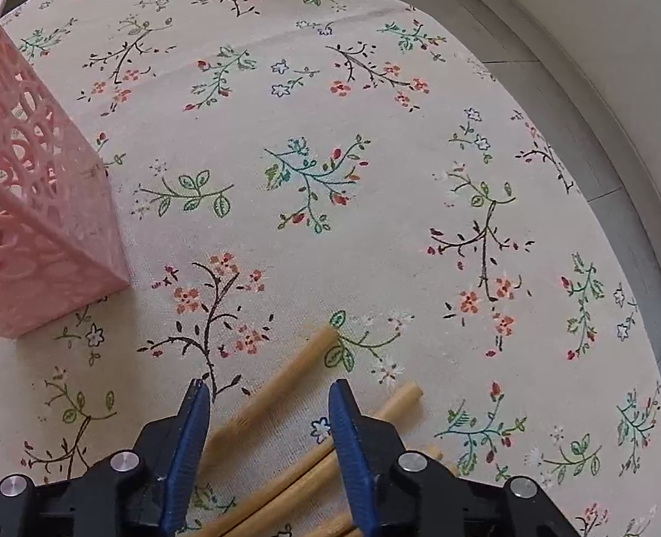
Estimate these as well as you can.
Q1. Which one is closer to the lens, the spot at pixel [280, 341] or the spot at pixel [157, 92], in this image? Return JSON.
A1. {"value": "spot at pixel [280, 341]"}

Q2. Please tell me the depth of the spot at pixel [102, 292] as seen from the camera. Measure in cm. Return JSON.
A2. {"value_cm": 13.0}

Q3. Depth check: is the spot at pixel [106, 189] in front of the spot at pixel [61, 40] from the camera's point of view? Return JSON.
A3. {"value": true}

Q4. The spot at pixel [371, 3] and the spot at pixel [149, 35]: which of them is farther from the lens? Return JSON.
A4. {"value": "spot at pixel [371, 3]"}

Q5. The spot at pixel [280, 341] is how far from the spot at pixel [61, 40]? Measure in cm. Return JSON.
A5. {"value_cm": 24.0}

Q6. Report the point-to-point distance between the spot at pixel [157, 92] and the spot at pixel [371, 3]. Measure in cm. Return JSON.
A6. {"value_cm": 15.1}

